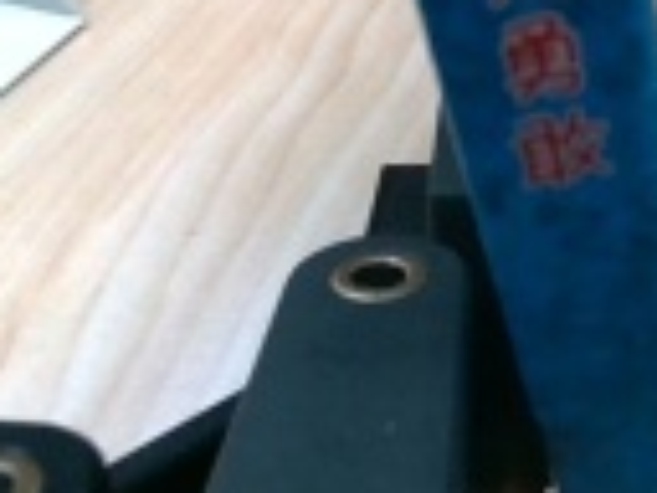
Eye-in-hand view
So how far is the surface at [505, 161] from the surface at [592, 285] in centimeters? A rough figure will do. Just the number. 1
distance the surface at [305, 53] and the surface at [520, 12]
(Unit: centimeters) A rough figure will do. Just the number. 30
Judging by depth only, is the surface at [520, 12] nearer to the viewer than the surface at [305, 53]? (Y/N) Y
